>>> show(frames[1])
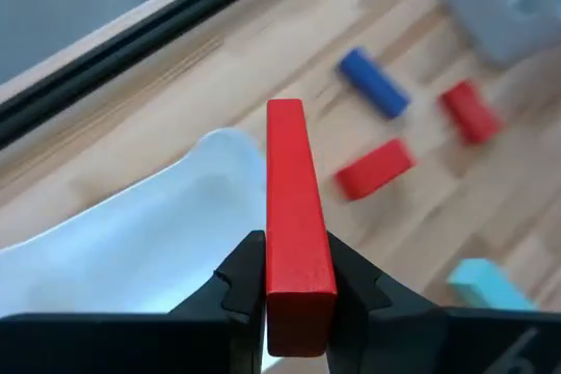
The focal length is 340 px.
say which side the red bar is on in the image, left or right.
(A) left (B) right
B
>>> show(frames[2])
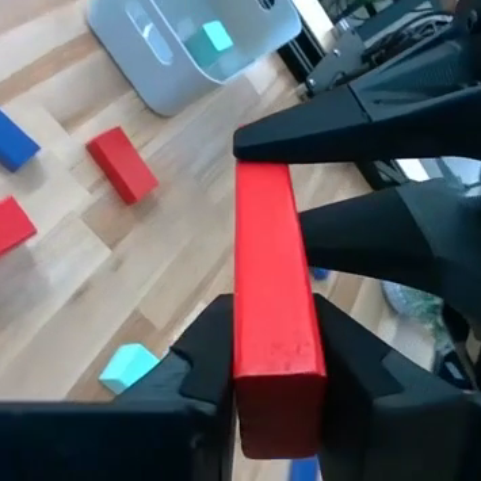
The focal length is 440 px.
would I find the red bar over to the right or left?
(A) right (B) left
B
